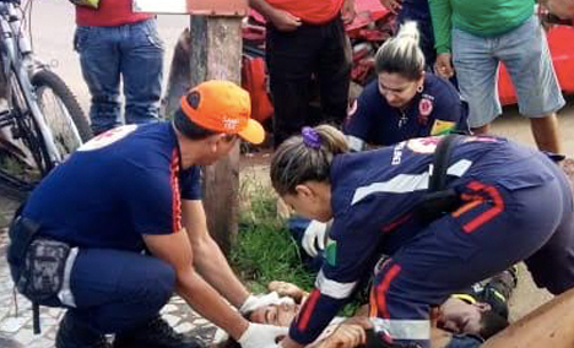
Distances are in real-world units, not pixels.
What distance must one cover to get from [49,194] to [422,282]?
4.28 feet

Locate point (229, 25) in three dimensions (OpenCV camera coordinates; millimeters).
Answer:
(-229, -608, 4360)

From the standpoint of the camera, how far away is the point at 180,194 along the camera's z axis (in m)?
3.72

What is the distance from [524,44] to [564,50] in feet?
7.83

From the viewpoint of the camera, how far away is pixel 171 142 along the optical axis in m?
3.45

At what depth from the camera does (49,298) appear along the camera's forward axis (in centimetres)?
353

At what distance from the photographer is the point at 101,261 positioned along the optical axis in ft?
11.5

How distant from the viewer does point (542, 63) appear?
5.05 m

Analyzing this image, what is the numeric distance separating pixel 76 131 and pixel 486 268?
10.4 ft

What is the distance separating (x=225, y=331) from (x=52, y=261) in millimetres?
662

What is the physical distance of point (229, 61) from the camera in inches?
173

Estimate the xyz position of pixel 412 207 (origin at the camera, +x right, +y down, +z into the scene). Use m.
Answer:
(0.36, 0.10, 3.01)

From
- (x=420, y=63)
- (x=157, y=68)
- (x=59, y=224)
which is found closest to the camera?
(x=59, y=224)

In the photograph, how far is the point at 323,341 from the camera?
3.18m

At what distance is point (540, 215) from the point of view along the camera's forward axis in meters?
2.98

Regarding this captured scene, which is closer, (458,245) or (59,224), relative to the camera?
(458,245)

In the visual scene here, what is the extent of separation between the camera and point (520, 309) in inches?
168

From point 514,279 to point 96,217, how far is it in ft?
5.83

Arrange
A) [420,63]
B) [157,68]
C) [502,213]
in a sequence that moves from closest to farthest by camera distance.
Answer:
[502,213]
[420,63]
[157,68]

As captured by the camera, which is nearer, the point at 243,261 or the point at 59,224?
the point at 59,224

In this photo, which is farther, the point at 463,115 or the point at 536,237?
the point at 463,115

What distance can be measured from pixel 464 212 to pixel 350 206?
12.9 inches

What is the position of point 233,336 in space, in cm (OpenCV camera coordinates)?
(-18, 55, 360)
